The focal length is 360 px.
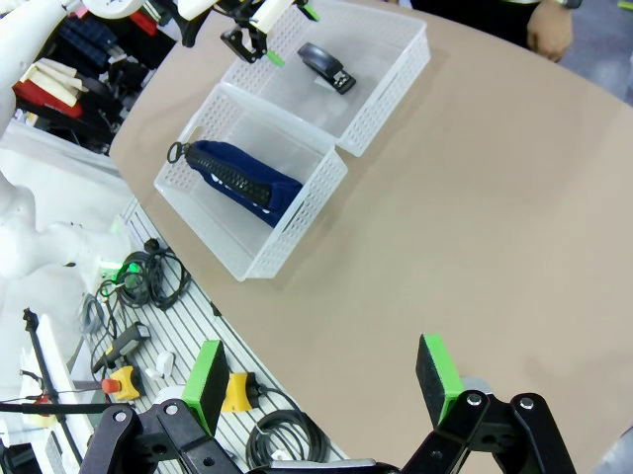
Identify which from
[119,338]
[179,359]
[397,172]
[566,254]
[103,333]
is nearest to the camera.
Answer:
[566,254]

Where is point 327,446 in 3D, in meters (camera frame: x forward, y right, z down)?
(0.555, 0.020, 0.350)

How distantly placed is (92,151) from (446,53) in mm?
2517

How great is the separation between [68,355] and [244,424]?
206.6cm

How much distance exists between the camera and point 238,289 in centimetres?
54.7

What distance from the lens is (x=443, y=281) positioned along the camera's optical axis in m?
0.406

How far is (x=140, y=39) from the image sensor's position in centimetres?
153.6

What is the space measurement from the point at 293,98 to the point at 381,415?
0.503m

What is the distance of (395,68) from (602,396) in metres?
0.469

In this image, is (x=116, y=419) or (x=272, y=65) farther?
(x=272, y=65)

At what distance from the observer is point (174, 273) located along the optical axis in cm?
82.3

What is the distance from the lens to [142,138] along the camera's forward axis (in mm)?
785

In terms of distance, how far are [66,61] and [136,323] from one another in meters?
1.580

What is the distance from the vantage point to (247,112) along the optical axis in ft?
2.028

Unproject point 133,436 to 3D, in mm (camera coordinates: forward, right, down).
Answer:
(84, -53, 56)

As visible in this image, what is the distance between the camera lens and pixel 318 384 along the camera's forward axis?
0.453m

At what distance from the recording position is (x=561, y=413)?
11.98 inches

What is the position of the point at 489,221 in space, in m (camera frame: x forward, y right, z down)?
(0.393, 0.204, -0.027)

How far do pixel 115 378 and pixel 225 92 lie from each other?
0.725 metres

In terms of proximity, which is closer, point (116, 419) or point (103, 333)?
point (116, 419)

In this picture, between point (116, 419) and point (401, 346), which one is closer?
point (116, 419)

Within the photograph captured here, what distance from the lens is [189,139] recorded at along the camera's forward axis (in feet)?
1.946

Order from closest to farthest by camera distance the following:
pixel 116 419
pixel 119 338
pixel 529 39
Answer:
pixel 116 419 < pixel 529 39 < pixel 119 338
